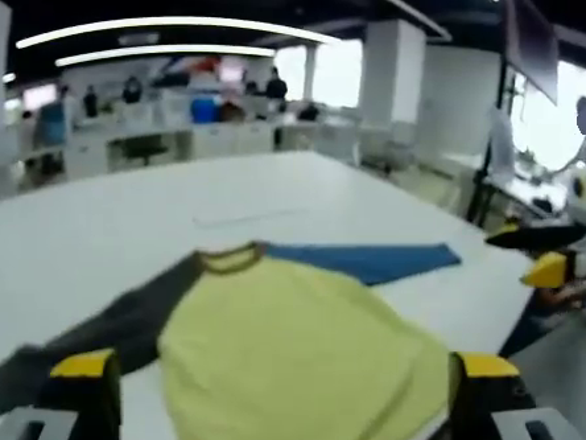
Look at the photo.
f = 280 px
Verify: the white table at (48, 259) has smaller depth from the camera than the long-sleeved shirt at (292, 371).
no

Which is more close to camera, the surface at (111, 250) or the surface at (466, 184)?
the surface at (111, 250)

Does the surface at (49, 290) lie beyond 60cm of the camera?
no

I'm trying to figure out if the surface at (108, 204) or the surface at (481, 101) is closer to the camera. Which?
the surface at (108, 204)

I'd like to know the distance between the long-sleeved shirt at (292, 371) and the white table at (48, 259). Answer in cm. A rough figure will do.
54cm

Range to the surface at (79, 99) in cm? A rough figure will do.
511cm

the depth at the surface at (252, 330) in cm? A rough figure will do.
35cm

